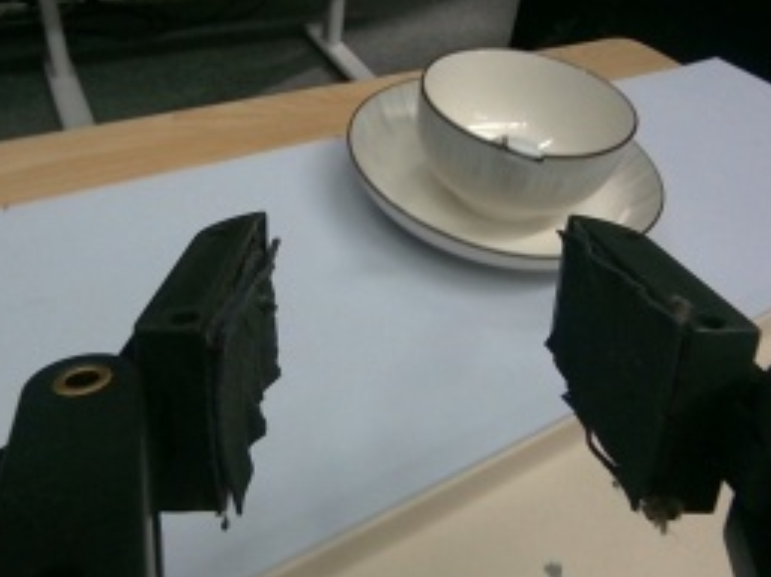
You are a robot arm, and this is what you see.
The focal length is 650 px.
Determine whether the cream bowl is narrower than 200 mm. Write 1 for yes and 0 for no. 1
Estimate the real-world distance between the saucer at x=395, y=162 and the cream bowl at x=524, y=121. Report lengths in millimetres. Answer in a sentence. I get 81 mm.
